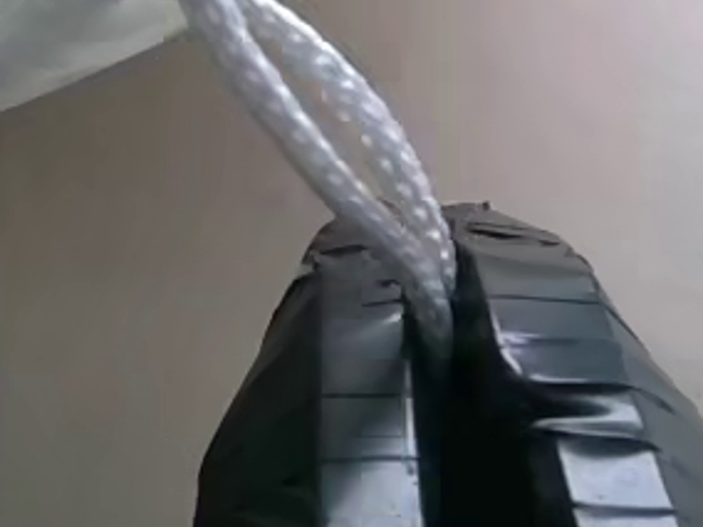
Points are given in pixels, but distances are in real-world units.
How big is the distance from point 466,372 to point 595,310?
0.036ft

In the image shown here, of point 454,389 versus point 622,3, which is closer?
point 454,389

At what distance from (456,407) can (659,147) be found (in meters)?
0.113

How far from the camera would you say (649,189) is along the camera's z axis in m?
0.164

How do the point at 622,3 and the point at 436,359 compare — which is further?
the point at 622,3

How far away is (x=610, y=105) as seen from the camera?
0.567 ft

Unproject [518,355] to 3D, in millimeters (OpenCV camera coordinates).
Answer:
(11, 6, 66)

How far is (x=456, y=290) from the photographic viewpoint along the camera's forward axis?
2.93 inches

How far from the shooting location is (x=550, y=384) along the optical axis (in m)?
0.065

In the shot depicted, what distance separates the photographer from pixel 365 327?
0.068 metres

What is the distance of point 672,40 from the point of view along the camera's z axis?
0.606 feet

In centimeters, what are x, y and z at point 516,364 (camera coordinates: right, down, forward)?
(1.1, 0.6, 6.6)

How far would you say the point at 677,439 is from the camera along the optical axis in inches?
2.59

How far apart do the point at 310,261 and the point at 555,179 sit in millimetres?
93

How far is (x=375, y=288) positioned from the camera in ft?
0.240

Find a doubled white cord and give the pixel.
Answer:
(246, 38)

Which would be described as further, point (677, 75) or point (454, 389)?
point (677, 75)

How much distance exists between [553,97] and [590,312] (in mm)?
107
